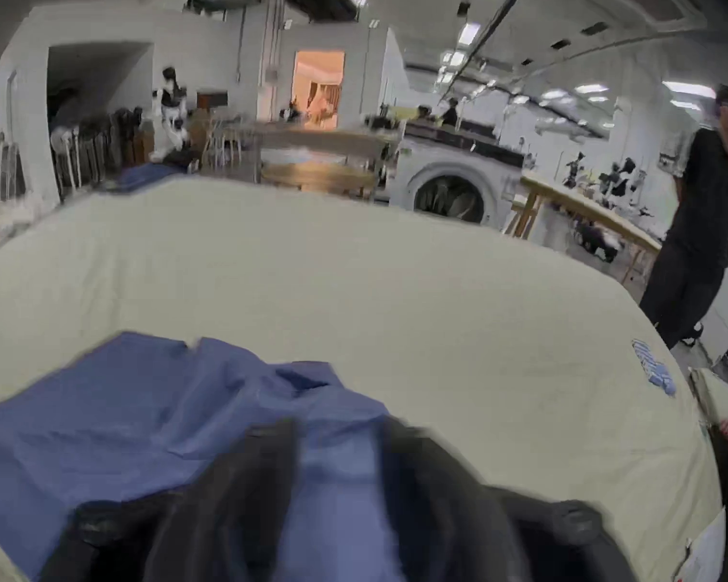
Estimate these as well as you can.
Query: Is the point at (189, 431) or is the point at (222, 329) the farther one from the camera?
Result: The point at (222, 329)
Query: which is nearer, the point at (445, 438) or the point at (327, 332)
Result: The point at (445, 438)
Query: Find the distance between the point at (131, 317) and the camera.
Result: About 0.263 m
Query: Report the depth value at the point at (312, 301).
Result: About 0.363 m
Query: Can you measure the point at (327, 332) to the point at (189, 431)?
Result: About 0.209 m
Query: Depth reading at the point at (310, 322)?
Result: About 0.327 m
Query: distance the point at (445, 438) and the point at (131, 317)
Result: About 0.392 m
